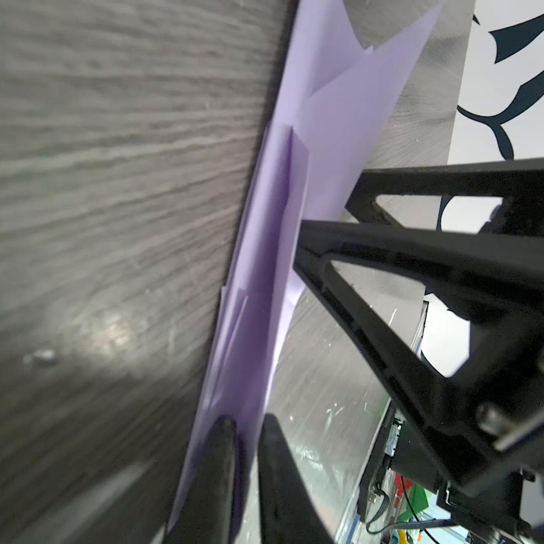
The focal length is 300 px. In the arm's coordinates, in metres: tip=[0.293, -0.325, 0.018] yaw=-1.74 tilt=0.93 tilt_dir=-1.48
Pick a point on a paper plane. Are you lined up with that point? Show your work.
Paper plane: pixel (273, 225)
Spot straight below the gripper: (240, 436)
Error right in the image ≈ 0.018 m
Error up in the image ≈ 0.060 m
Image right, in the arm's axes = (cos(yaw), sin(yaw)) = (cos(-1.74), sin(-1.74)) = (-0.168, -0.986)
Image up, in the arm's axes = (-sin(yaw), cos(yaw)) = (0.986, -0.168)
Move = error right × image right + error up × image up = 0.018 × (-0.168, -0.986) + 0.060 × (0.986, -0.168) = (0.056, -0.028) m
Goal = tip + move = (0.293, -0.325) + (0.056, -0.028) = (0.349, -0.353) m
Distance to move = √(0.056² + (-0.028)²) = 0.063 m
Lined up (within 0.02 m)? 0.063 ≥ 0.02, so no
